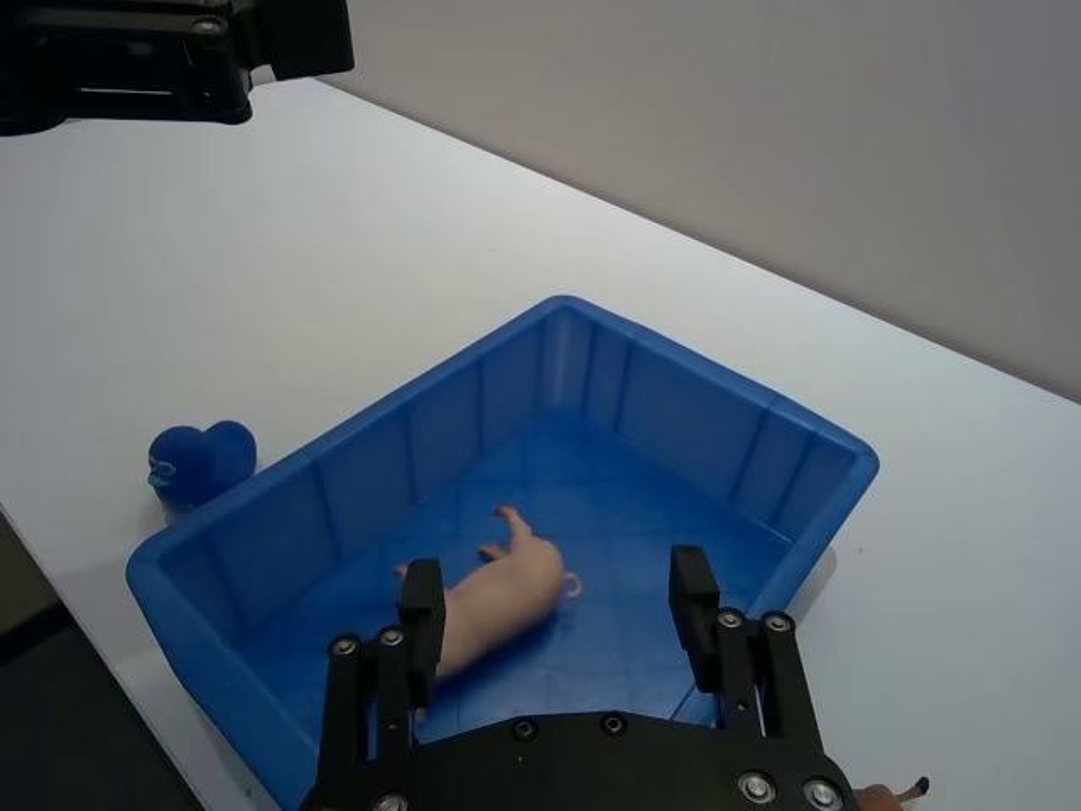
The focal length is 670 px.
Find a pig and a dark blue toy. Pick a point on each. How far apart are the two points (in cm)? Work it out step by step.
Pig: pixel (504, 598), depth ≈ 26.5 cm
Dark blue toy: pixel (196, 465), depth ≈ 30.8 cm
Offset in the image plane ≈ 15.4 cm
Depth offset = 30.8 - 26.5 = 4.3 cm
Distance = √(offset in the image plane² + depth offset²) = √(15.4² + 4.3²) = 16.0 cm
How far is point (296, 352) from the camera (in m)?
0.427
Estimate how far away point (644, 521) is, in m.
0.338
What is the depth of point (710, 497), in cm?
34.9
